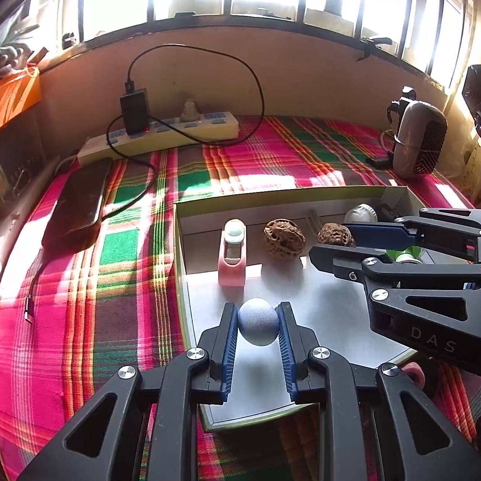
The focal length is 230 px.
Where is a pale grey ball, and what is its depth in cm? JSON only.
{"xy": [258, 325], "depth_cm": 10.9}
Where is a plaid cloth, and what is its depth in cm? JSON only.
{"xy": [108, 259], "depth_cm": 16.4}
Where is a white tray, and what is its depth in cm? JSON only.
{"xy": [336, 327], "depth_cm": 14.4}
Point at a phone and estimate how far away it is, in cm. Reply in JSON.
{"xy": [79, 201], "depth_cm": 19.3}
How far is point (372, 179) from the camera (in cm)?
28.1
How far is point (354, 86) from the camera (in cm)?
38.3
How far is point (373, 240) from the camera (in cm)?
14.4
